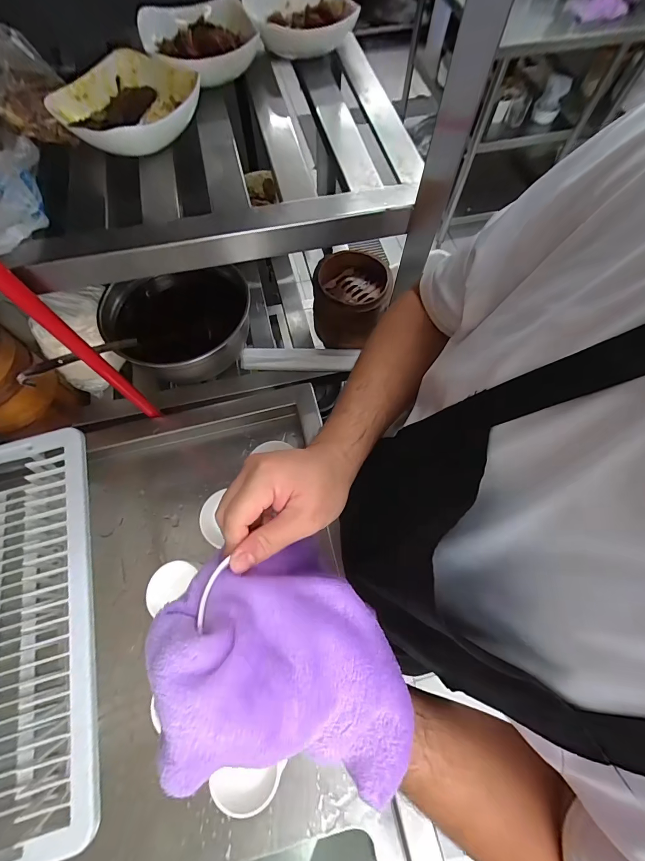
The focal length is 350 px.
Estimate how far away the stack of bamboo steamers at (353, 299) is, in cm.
66.3
